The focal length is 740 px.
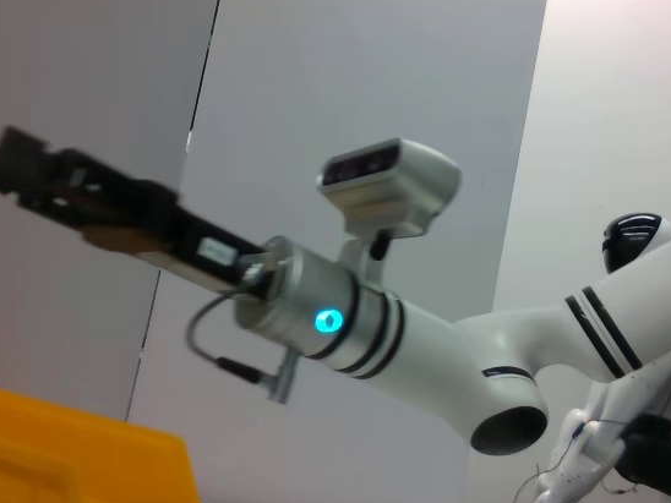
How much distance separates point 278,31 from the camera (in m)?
0.918

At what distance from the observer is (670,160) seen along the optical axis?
7.741ft

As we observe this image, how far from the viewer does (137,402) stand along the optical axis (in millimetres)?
903

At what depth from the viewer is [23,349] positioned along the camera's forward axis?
690mm

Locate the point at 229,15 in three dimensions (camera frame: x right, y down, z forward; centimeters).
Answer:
(-13.3, -29.7, 93.4)

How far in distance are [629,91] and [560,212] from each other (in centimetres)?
43.6

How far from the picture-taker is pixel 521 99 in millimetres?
855

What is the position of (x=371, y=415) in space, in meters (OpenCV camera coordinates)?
(0.040, 0.184, 0.840)

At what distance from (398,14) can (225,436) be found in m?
0.539

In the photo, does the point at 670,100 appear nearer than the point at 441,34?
No

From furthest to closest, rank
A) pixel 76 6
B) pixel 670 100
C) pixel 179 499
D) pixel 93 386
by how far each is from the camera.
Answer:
pixel 670 100, pixel 93 386, pixel 76 6, pixel 179 499

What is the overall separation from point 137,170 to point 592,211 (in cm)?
186.2

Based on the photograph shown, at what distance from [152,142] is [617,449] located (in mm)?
1376

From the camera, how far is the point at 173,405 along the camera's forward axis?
89.2 cm

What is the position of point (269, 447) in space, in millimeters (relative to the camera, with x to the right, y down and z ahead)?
(-75, 225, 859)

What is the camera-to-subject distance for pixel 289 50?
913 millimetres

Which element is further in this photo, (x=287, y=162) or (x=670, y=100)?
(x=670, y=100)

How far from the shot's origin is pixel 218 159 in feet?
3.011

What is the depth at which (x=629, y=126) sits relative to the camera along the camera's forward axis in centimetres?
238.2

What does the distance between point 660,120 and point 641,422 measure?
3.459 feet

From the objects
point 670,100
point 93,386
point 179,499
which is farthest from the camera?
point 670,100

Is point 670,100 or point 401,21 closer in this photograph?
point 401,21

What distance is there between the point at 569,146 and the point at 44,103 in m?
2.025
